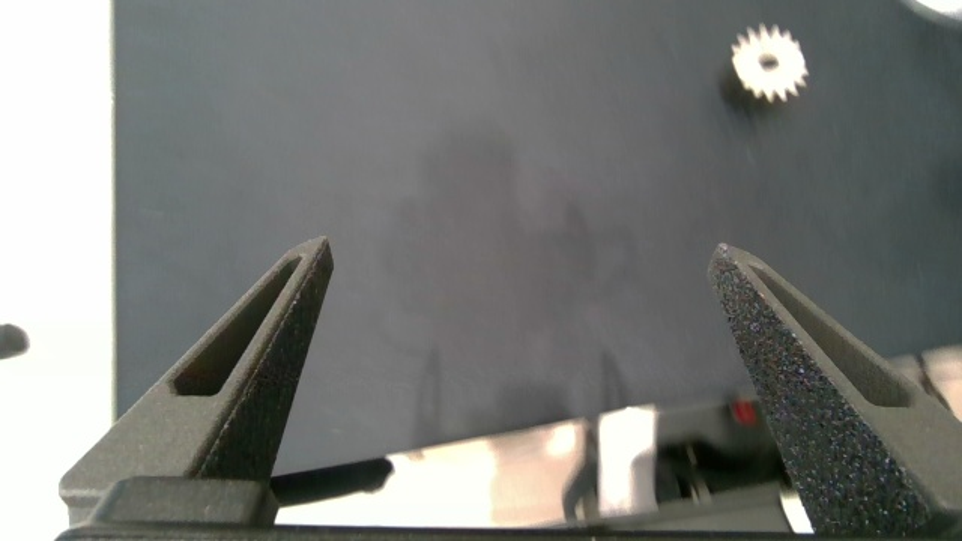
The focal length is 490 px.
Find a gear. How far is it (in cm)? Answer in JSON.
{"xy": [767, 53], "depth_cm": 30.6}
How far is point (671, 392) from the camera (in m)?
0.293
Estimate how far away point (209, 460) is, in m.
0.067
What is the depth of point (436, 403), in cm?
30.2
